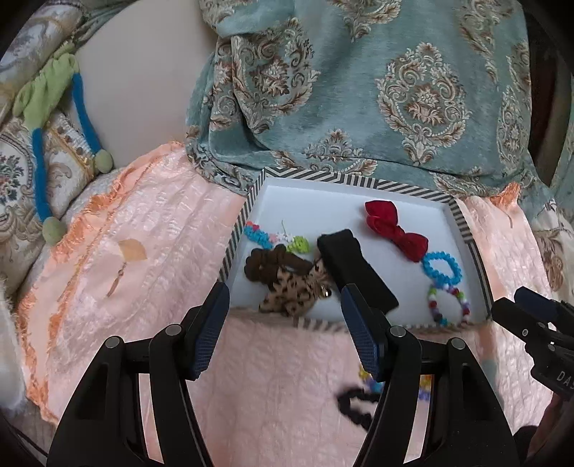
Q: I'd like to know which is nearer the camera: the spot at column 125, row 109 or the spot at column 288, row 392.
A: spot at column 288, row 392
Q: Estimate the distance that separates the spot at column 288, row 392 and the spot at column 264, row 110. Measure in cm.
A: 42.6
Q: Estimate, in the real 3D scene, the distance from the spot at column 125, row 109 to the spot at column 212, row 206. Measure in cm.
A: 43.7
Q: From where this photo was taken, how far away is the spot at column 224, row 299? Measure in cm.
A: 10.3
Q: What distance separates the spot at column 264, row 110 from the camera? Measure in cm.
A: 36.4
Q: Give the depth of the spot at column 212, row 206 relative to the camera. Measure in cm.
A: 31.9
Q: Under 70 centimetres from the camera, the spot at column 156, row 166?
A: Yes.
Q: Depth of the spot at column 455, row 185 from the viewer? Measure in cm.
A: 33.2
